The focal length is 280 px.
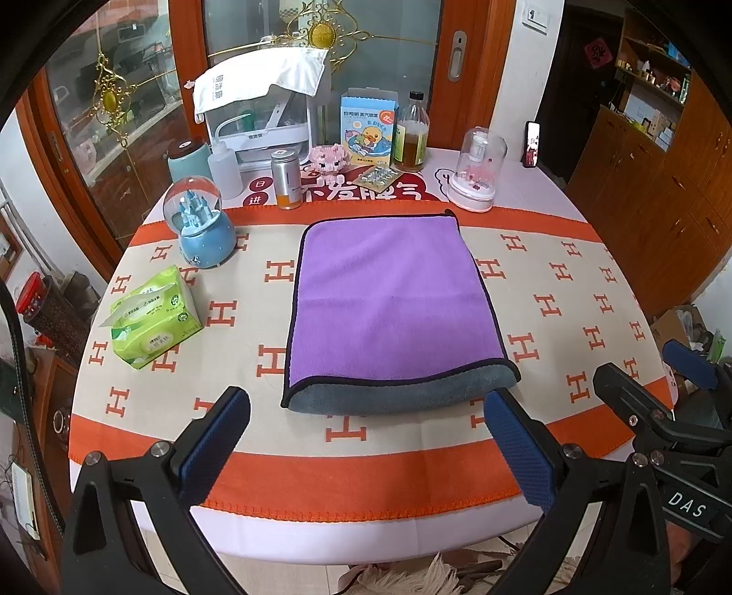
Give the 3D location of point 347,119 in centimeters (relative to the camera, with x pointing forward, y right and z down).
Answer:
(52.3, -3.7, -42.5)

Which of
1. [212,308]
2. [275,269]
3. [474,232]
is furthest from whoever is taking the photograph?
[474,232]

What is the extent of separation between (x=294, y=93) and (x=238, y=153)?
0.696ft

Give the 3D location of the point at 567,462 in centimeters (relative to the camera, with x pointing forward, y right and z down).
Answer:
(5.8, 6.0, 4.5)

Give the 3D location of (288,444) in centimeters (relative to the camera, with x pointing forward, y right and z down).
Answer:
(28.3, -8.5, 15.1)

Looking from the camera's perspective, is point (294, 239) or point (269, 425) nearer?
point (269, 425)

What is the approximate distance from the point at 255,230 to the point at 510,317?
45.5 centimetres

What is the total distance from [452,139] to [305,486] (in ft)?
2.938

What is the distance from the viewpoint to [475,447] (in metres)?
0.286

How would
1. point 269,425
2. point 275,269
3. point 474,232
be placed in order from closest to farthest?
point 269,425 → point 275,269 → point 474,232

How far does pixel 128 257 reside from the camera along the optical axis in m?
0.434

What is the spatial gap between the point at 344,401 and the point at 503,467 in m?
0.211

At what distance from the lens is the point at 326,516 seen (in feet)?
0.785

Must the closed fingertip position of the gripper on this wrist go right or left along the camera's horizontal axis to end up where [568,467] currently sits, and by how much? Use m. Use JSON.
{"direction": "right", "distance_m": 0.060}

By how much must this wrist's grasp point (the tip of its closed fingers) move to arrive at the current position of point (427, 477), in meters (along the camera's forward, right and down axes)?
(0.137, 0.070, 0.150)

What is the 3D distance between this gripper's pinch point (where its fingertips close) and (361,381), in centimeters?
18.8

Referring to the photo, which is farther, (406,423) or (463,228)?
(463,228)

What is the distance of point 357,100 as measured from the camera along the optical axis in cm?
48.3

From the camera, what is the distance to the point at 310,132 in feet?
1.750

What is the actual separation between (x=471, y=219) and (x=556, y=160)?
2838 millimetres

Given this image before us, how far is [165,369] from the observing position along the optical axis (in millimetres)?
318

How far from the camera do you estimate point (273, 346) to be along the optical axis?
35.0cm

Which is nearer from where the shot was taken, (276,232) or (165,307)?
(165,307)

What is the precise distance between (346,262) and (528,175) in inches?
26.44

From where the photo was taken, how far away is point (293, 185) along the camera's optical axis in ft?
1.532

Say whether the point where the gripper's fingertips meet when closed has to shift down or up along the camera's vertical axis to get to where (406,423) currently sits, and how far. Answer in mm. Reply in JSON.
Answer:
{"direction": "down", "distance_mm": 96}

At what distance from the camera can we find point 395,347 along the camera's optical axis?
35.3 centimetres
